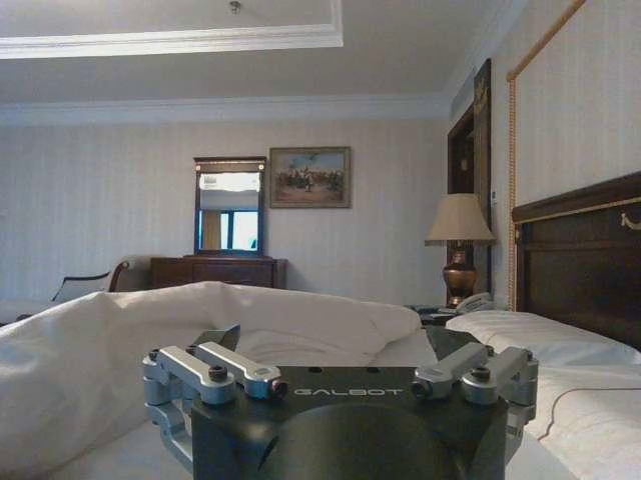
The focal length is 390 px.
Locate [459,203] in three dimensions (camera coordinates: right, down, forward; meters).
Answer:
(0.854, -0.234, 2.343)

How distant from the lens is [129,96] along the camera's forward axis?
377.3 centimetres

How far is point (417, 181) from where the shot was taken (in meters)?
3.673

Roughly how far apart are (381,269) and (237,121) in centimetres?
199.7

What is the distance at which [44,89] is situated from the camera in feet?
11.957

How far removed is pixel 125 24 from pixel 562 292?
10.400 ft

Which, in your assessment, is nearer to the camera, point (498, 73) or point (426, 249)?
point (498, 73)

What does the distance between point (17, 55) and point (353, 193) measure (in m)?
2.932

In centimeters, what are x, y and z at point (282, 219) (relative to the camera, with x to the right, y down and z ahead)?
(-31.7, -22.1, 378.0)

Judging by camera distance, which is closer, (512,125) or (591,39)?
(591,39)

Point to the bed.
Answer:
(561, 359)

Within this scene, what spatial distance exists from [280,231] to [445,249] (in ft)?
5.048

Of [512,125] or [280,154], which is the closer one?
[512,125]

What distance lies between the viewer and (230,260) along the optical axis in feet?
10.975

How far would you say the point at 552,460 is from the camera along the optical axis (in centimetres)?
67.7

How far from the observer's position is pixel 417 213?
366.1cm

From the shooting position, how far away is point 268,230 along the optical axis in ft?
12.429

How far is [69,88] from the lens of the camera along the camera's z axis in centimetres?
361.2
